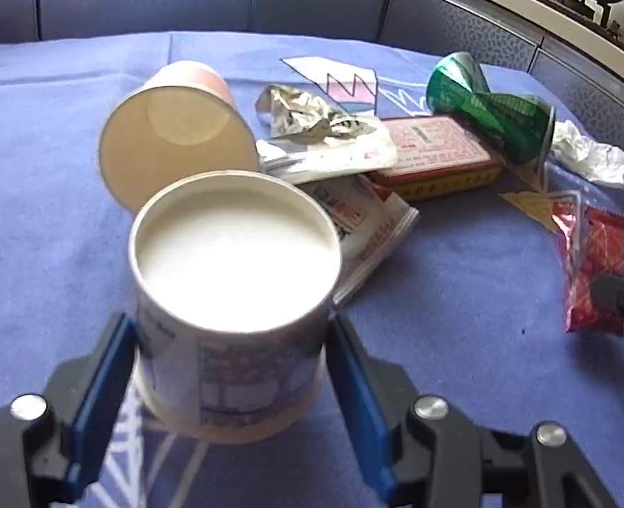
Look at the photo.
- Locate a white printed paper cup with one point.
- <233, 264>
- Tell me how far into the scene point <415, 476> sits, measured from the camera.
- Approx. 7.0 centimeters
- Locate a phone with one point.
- I can't answer that: there isn't a phone in the photo.
